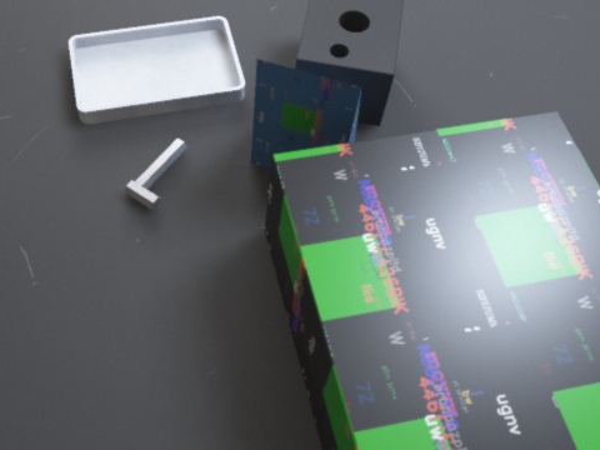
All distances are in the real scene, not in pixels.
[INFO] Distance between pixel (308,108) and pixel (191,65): 0.134 meters
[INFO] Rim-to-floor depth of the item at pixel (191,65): 0.010 meters
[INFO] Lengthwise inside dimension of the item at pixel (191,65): 0.108 meters
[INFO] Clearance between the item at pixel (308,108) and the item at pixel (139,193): 0.042 meters
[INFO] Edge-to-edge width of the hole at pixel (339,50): 0.012 meters
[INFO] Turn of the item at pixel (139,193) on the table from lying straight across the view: 57 degrees
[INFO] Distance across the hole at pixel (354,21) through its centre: 0.021 meters
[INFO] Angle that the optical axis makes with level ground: 58 degrees
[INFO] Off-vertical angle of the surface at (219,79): 90 degrees
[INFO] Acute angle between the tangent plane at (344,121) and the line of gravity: 0 degrees
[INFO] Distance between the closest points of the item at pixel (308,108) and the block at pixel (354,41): 0.009 meters
